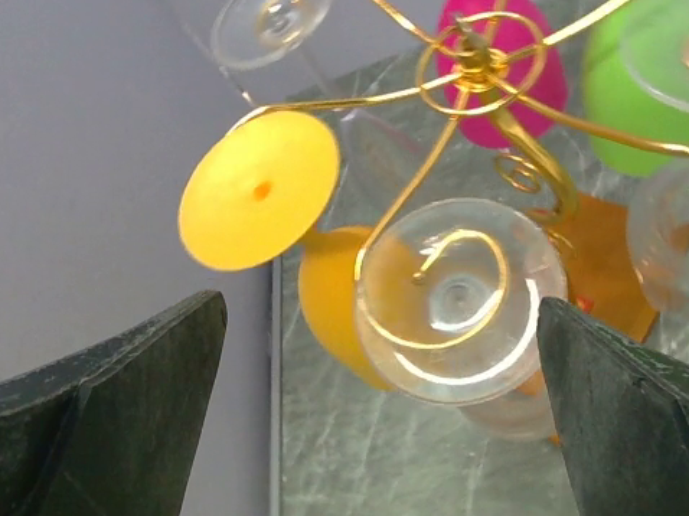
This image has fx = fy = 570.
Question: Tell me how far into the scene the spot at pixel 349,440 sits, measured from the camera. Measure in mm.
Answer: 534

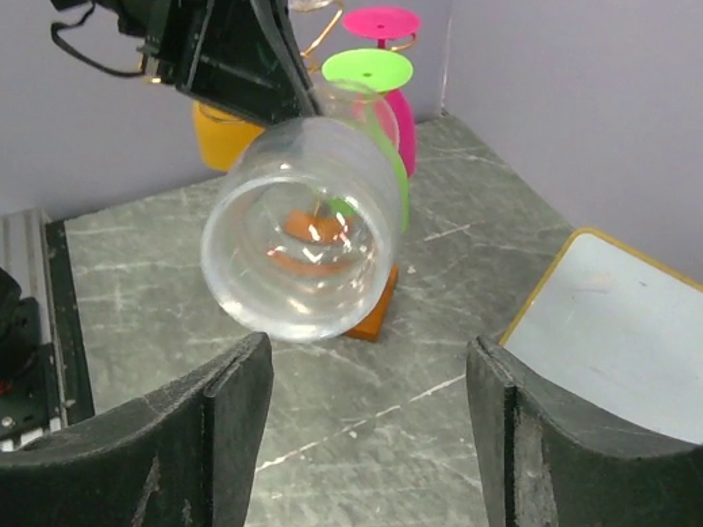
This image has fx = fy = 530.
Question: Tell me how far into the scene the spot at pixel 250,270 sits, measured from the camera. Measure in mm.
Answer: 193

